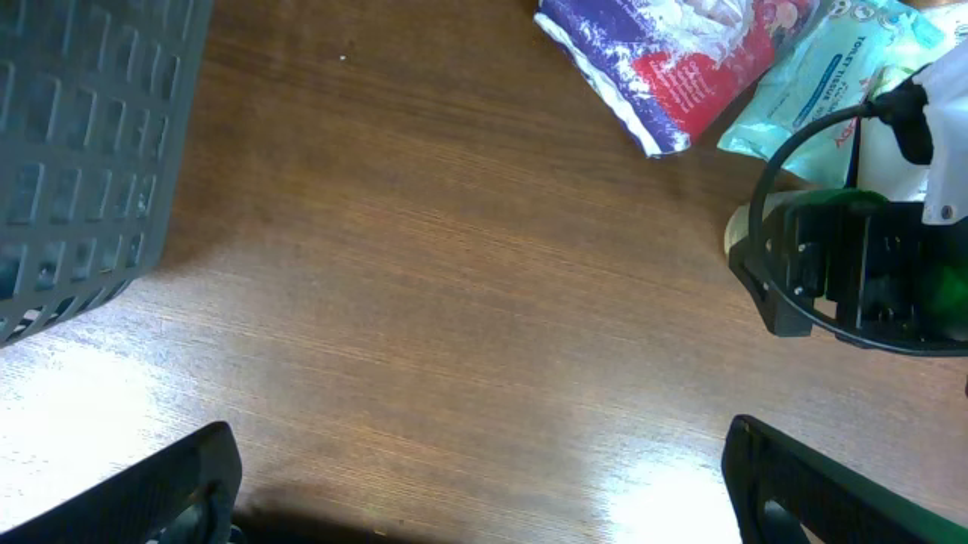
To point the jaws dead-on at the dark grey slatted basket @ (x=99, y=55), how much should they move horizontally and vertically in the end effector's frame, in inches? 7.2 in left and 2.5 in up in the end effector's frame.
Would moving the gripper 5 in in its pointing direction leave it still before the dark grey slatted basket @ (x=99, y=55)? yep
